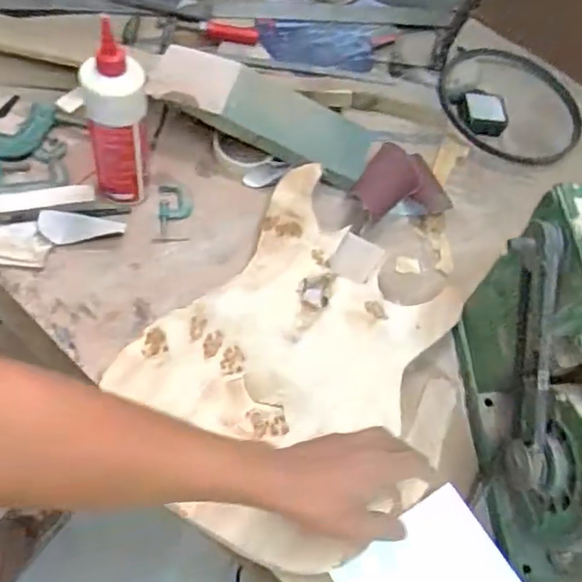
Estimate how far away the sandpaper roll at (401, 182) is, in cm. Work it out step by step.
Edge pixels: (385, 142), (434, 215)
Actual span ≈ 11.8 cm
Apparent span = sqrt((434 - 385)^2 + (215 - 142)^2) = 88 px
Focal length ≈ 600 px
Distance = focal length * actual span / apparent span = 600 * 11.8 / 88 = 80.5 cm
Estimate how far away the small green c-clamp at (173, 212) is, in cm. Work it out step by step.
Edge pixels: (176, 184), (170, 242)
Actual span ≈ 7.4 cm
Apparent span = sqrt((176 - 170)^2 + (242 - 184)^2) = 58 px
Distance = focal length * actual span / apparent span = 600 * 7.4 / 58 = 76.6 cm
